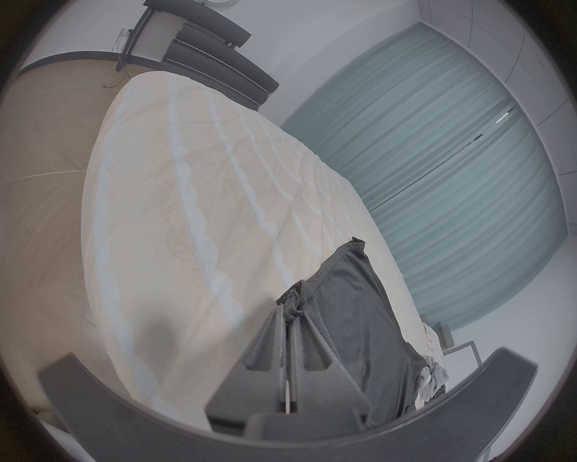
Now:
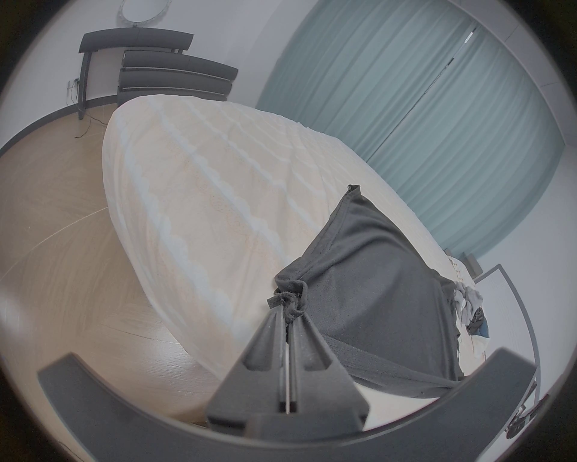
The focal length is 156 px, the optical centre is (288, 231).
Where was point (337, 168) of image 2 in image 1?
[341, 216]
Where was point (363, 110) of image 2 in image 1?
[381, 161]
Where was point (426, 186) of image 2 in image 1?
[420, 251]
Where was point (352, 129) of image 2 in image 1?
[365, 176]
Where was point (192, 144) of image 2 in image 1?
[184, 145]
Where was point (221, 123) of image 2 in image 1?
[233, 130]
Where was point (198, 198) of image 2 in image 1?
[155, 225]
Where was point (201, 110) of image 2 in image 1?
[219, 109]
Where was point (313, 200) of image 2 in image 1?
[305, 256]
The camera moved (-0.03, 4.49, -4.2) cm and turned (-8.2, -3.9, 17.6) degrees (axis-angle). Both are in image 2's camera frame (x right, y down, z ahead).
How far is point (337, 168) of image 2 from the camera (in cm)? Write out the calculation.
Match in image 1: (341, 216)
Lens distortion: small
With the camera's turn undone = (341, 216) rotated by (8.2, 3.9, -17.6) degrees = (344, 175)
Parallax in x = 344 - 337 = 7 px, too small to triangulate
Depth by eye: about 46.8 cm
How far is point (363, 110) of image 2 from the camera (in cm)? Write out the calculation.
Match in image 1: (381, 161)
Lens distortion: too large to triangulate
Depth by eye: about 119.6 cm
